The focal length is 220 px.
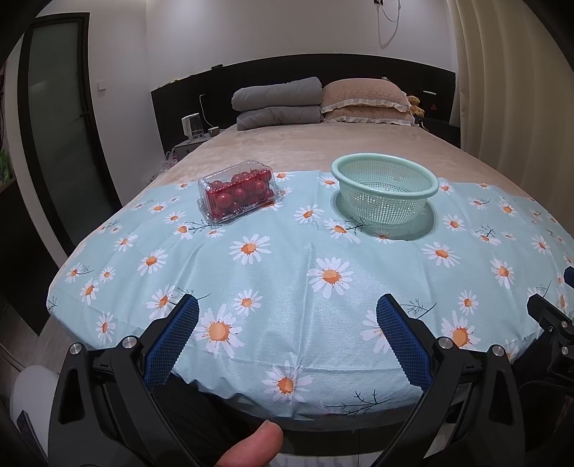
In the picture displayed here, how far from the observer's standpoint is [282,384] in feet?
0.65

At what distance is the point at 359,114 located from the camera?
1.34 m

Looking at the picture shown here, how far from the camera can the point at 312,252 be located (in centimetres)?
31.8

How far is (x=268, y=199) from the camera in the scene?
46.2 centimetres

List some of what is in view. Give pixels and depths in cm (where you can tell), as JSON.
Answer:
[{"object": "daisy cloth", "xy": [287, 286], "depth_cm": 27.9}, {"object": "mint green mesh basket", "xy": [385, 189]}, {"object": "dark door", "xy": [53, 125]}]

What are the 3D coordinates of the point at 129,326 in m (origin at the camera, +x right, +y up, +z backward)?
(-0.226, -0.132, -0.238)

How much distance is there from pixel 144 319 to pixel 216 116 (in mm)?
2022

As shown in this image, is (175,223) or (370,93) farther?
(370,93)

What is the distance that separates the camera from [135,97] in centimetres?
145.8

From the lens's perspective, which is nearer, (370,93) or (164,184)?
(164,184)

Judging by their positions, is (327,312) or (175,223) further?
(175,223)

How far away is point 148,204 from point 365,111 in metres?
1.46

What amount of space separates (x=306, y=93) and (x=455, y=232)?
1355 mm

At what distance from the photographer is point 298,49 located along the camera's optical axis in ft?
4.64

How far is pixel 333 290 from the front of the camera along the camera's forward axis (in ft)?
0.87

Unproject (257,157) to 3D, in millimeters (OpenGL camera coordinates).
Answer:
(-106, 270, -749)

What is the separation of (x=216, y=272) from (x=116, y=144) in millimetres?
1920

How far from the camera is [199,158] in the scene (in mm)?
894
